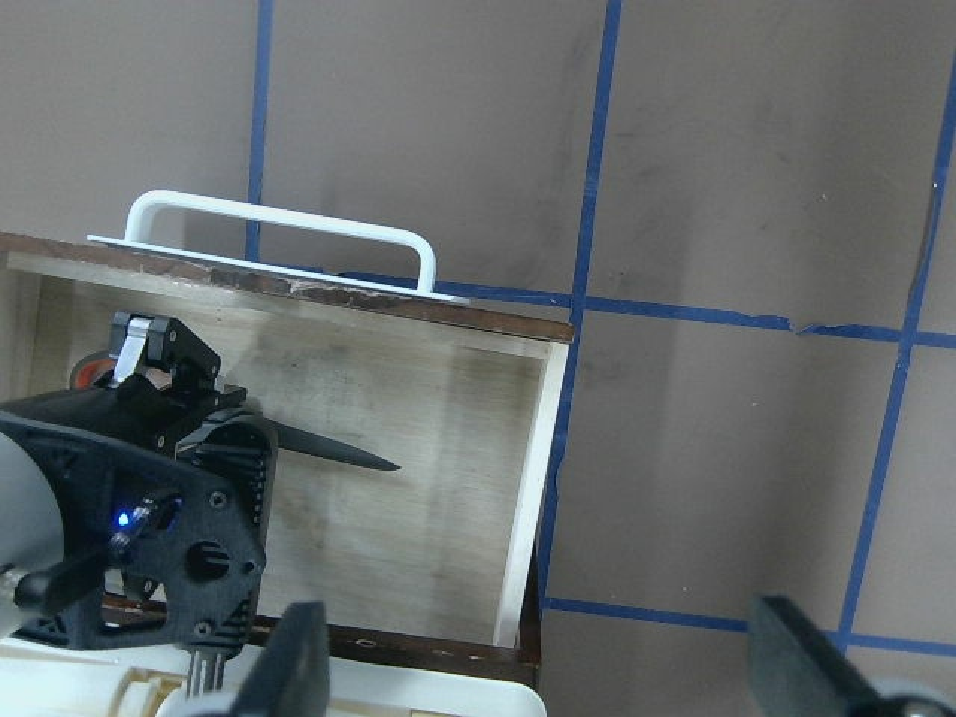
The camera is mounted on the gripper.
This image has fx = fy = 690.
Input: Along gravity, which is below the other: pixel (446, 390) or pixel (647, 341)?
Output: Pixel (647, 341).
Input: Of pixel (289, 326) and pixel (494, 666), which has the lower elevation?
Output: Pixel (289, 326).
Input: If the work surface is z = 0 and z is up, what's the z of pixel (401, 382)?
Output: 12.1 cm.
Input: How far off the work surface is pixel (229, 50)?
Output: 0.0 cm.
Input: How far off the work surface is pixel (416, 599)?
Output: 12.9 cm.
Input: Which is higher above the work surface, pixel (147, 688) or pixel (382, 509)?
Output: Pixel (147, 688).
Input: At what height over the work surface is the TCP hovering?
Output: 36.0 cm.
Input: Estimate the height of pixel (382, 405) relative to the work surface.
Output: 12.2 cm.
